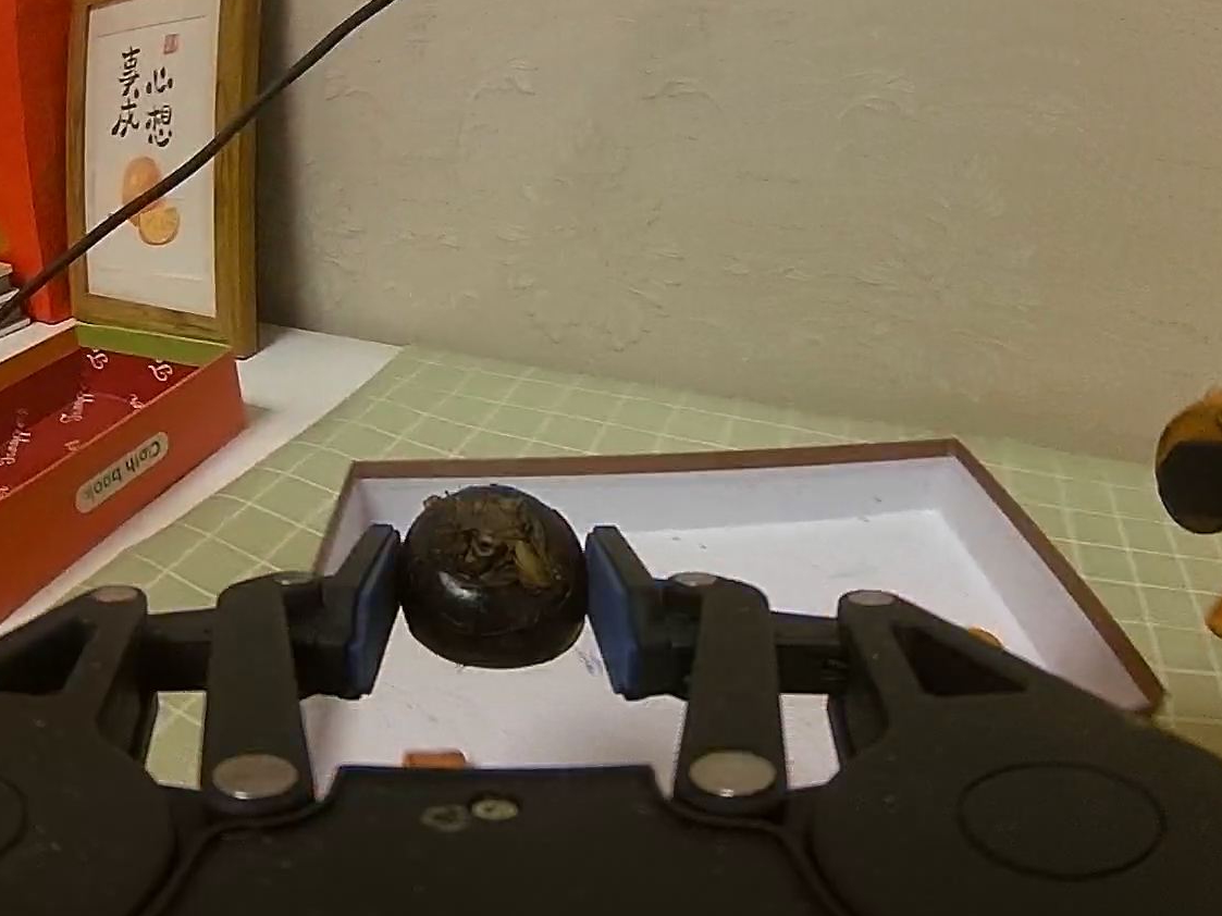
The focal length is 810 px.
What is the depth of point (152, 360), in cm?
54.9
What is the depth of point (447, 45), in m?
0.575
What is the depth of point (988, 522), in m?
0.355
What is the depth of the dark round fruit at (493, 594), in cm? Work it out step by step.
Real size ≈ 3.4 cm
Opposite edges: (493, 485), (493, 667)
Size in pixels = 667 - 485 = 182 px
Distance from the camera = focal length * real size / size in pixels = 810 * 3.4 / 182 = 15.1 cm
